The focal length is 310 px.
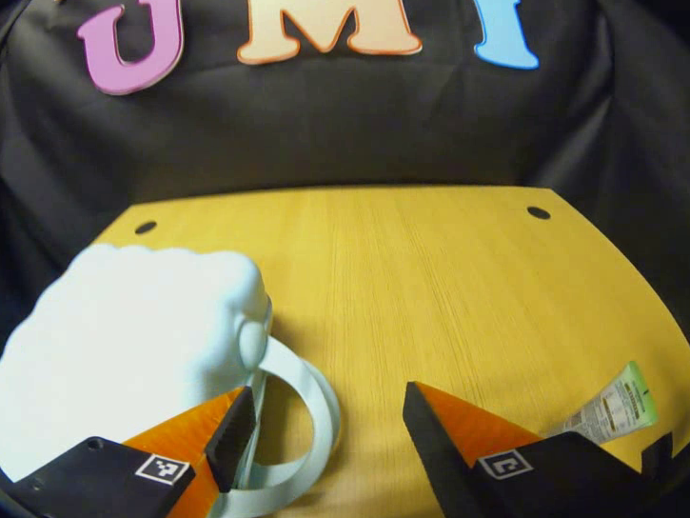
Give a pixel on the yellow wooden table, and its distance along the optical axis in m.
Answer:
(440, 299), 0.354 m

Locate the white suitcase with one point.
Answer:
[126,352]

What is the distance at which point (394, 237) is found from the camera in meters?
0.471

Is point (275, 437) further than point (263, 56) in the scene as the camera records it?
No

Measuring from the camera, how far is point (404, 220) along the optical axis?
0.514 meters

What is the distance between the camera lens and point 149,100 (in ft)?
1.507

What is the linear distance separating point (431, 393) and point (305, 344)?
20.4cm

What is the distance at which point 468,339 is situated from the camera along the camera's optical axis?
0.299 m

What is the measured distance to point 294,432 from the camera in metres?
0.218

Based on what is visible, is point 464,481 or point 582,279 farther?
point 582,279

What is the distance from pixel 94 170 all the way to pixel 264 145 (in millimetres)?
464

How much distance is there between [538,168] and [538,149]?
0.054 meters

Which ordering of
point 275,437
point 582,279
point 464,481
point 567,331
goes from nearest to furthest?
point 464,481 < point 275,437 < point 567,331 < point 582,279

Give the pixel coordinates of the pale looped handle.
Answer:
(310, 400)

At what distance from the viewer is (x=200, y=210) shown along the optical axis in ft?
1.934

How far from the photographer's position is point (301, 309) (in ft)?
1.151

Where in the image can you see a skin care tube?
(612, 407)

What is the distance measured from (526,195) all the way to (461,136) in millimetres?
215

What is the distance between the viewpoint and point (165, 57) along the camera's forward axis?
0.394 metres

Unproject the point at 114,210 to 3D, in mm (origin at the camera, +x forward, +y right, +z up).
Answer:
(635, -609, 153)

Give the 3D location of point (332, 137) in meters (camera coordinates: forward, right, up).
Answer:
(0.567, -0.022, 0.276)
